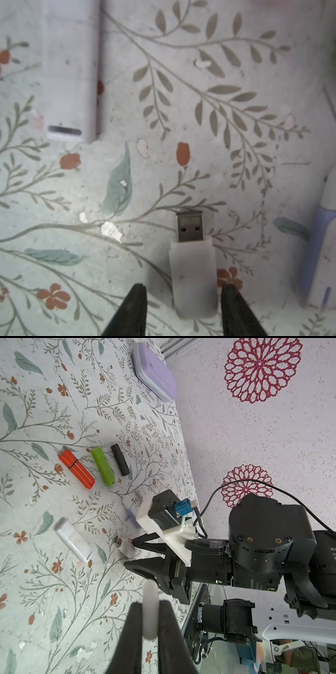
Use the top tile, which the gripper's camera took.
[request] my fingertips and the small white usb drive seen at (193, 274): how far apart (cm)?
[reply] ~1.1cm
